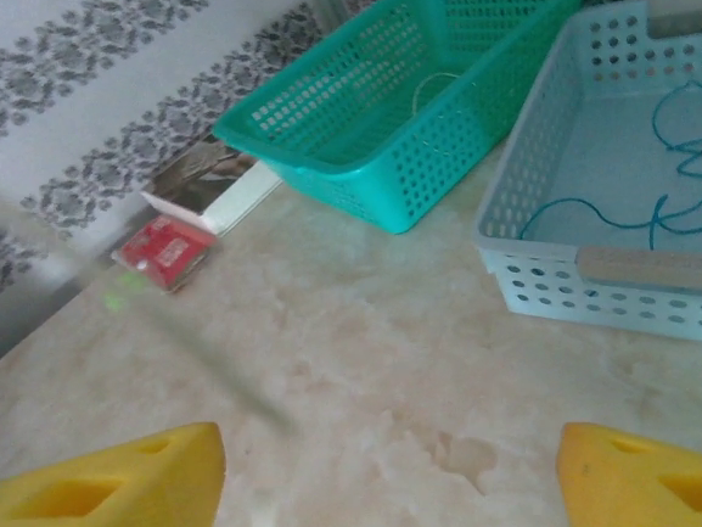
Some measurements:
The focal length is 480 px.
In which direction and by how much should the end effector translate sideways to align with the blue basket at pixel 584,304? Answer: Right 11.9 cm
I want to know how far the blue basket is from the camera. Answer: 29.1 cm
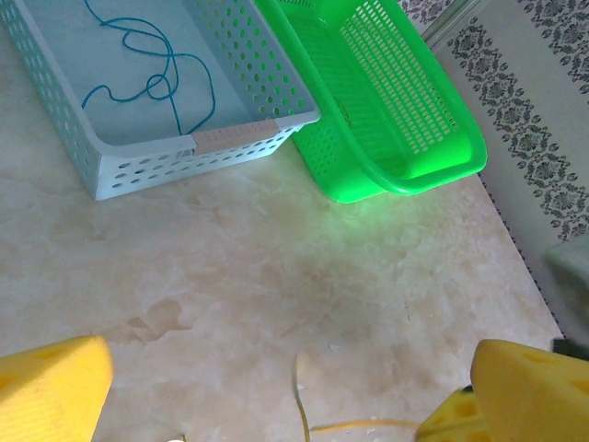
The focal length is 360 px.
In which direction and by how much should the end effector translate sideways to align with the pale blue perforated plastic basket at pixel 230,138? Answer: Left 4.5 cm
I want to know how far the pale blue perforated plastic basket is from the camera. Answer: 26.9 cm
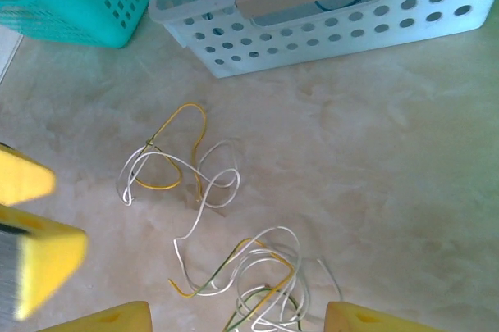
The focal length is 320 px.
In which direction and by how much should the end effector translate sideways to align with the pale blue basket at pixel 318,37? Answer: Right 5.6 cm
I want to know how far the pale blue basket at pixel 318,37 is from the camera. Answer: 21.9 cm
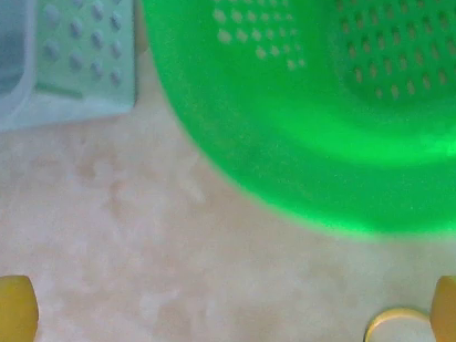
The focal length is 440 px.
In which direction and by how much should the end effector translate sideways to align with the green basket at pixel 376,85? Answer: Right 6.4 cm
I want to know how far the green basket at pixel 376,85 is from the camera. Answer: 19.2 cm
